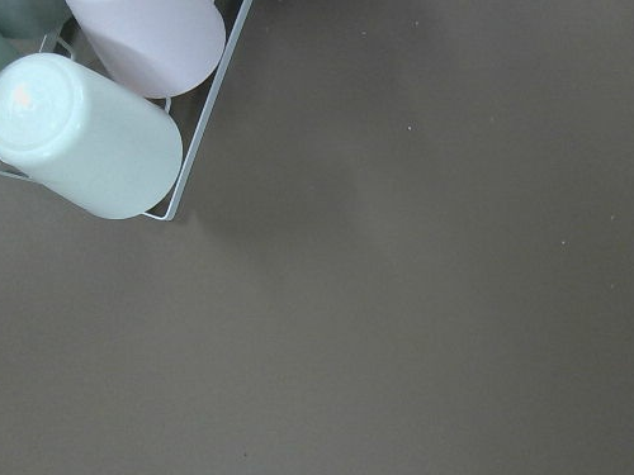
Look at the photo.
Need the closer of the spot at pixel (258, 114) and the spot at pixel (145, 118) to the camera. Return JSON.
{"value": "spot at pixel (145, 118)"}
How long would a straight line from the spot at pixel (408, 74) to the spot at pixel (434, 312) be? Use millimetres. Return JSON.
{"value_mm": 173}
Please tell me the depth of the spot at pixel (434, 312) as seen from the camera. Use millimetres. Return JSON.
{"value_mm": 420}
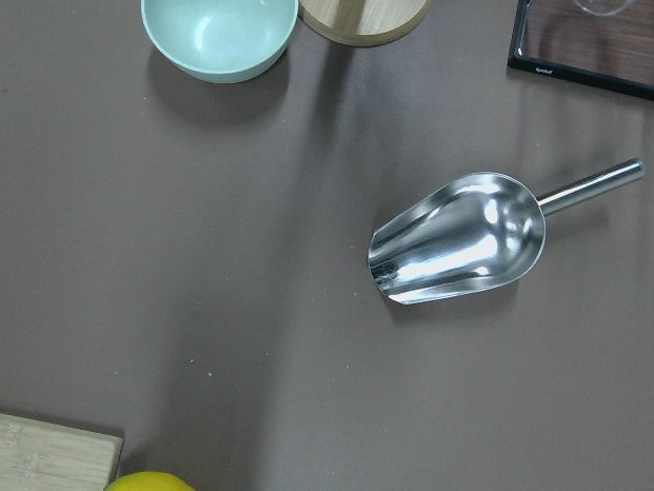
How long would a straight line from the spot at pixel (618, 36) to the spot at pixel (173, 444) be? Use millimetres. Return JSON.
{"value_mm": 562}
Please tell me the depth of the spot at pixel (173, 444) as seen from the camera. Use millimetres. Return JSON.
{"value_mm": 409}
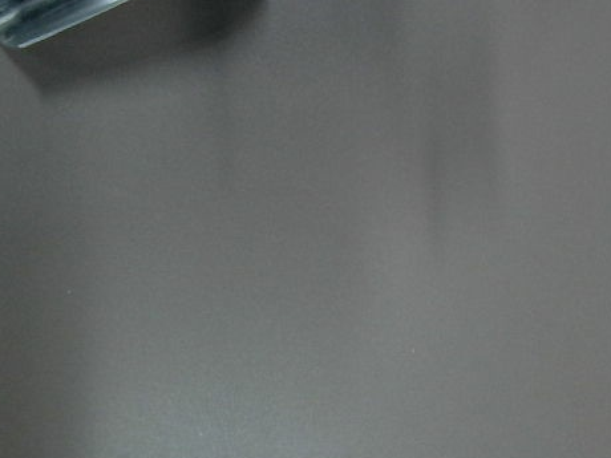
How long would a straight line from the spot at pixel (253, 43) to the spot at pixel (327, 141) be? Use millimetres. Return JSON.
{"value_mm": 58}
Please tell me the depth of the spot at pixel (601, 274) as seen from the camera. Use millimetres. Return JSON.
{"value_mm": 311}
